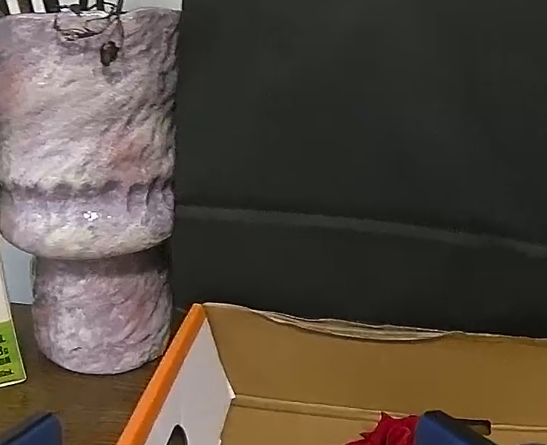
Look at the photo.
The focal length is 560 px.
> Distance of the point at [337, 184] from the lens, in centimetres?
30.4
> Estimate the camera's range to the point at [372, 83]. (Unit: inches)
11.3
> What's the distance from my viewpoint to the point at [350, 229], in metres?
0.308
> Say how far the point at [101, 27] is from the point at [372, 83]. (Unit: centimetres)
14.7
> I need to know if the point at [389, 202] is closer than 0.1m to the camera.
no
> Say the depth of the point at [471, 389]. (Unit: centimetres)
31.4
